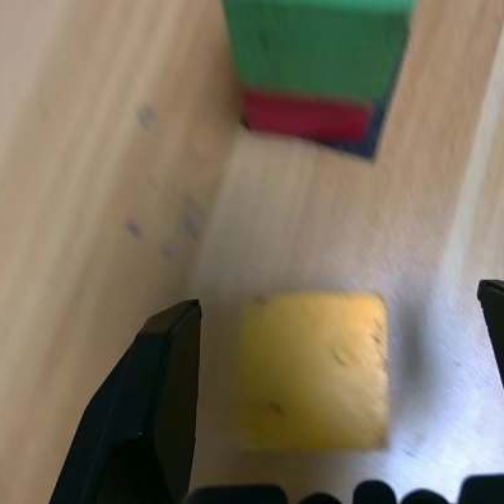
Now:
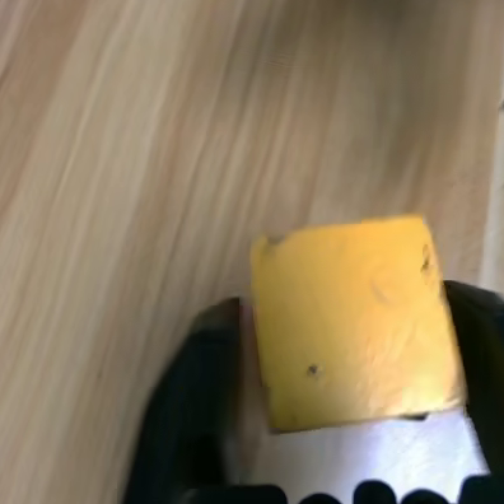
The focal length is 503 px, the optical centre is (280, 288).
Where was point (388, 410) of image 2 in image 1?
moved
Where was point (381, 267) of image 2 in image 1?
moved
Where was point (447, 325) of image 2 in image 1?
moved
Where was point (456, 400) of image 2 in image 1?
moved
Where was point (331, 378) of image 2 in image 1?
moved
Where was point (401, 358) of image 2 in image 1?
moved
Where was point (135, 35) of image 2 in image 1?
out of view
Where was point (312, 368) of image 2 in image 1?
moved
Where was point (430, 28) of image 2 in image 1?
out of view
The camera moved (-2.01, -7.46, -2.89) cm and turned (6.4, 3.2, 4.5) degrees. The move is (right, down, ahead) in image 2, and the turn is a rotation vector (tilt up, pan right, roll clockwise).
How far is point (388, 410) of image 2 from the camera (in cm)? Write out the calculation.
In image 1: it moved, so can't triangulate
Depth by eye ≈ 9.9 cm
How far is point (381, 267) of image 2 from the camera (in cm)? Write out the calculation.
In image 1: it moved, so can't triangulate
Depth by eye ≈ 10.5 cm
